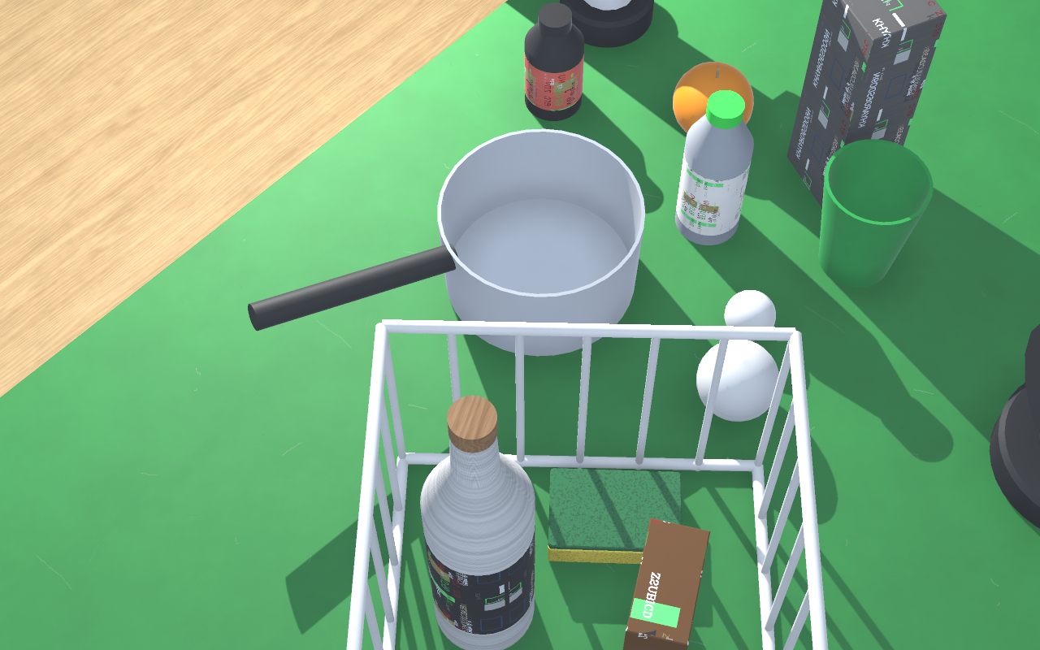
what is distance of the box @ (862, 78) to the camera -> 3.9 feet
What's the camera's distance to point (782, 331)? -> 3.4 feet
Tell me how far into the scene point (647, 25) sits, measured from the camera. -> 4.8 feet
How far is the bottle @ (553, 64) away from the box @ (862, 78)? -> 0.9 feet
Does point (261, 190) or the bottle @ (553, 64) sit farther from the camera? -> point (261, 190)
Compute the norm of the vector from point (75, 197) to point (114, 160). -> 0.3 feet
